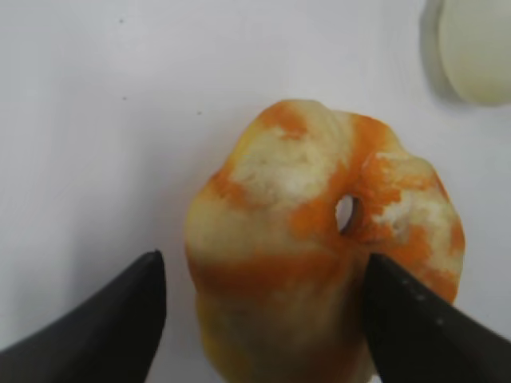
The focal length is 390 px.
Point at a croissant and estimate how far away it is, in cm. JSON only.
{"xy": [319, 238], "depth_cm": 10.3}
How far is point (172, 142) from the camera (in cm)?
12.4
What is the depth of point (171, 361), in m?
0.14
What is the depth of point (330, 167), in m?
0.11
